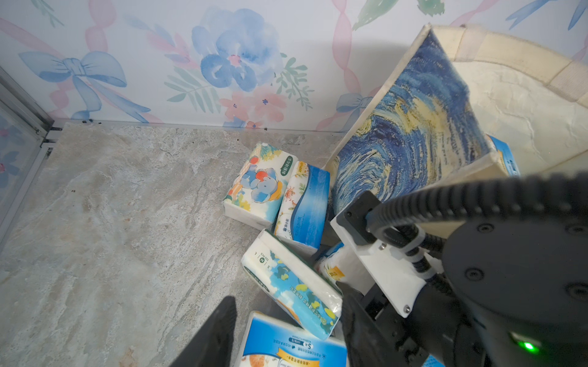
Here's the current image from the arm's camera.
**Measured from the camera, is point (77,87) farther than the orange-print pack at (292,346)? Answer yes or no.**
Yes.

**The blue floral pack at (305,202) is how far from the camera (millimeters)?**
It's roughly 324 mm from the lens.

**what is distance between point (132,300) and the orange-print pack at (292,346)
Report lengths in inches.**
Best guess: 9.4 in.

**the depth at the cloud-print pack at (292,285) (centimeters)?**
26.4 cm, roughly.

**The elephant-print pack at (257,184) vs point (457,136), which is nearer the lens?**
Point (457,136), I think.

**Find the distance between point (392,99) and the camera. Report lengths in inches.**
Maybe 9.9 in.

